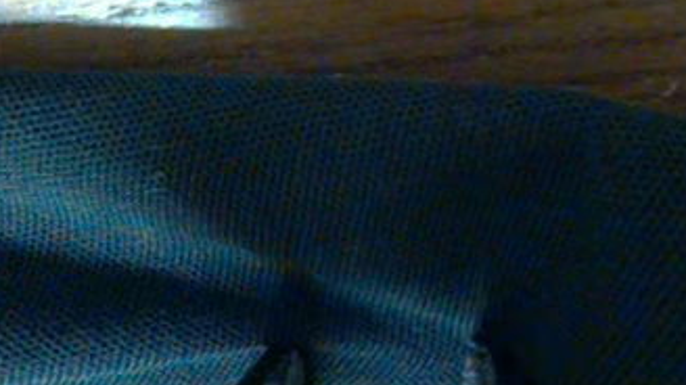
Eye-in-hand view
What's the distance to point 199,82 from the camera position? roughly 0.078 m
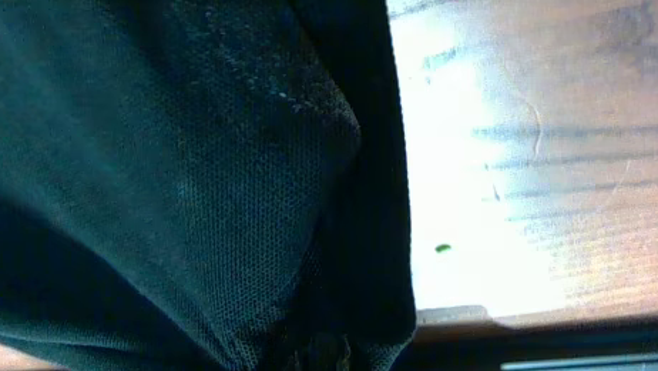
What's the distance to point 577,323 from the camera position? roughly 0.276 m
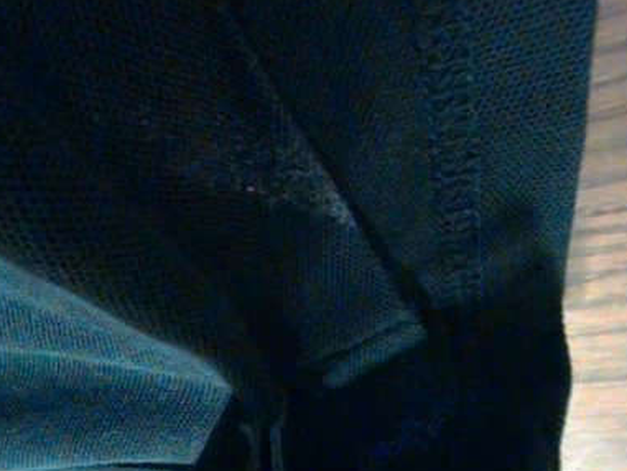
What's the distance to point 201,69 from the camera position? roughly 0.066 m
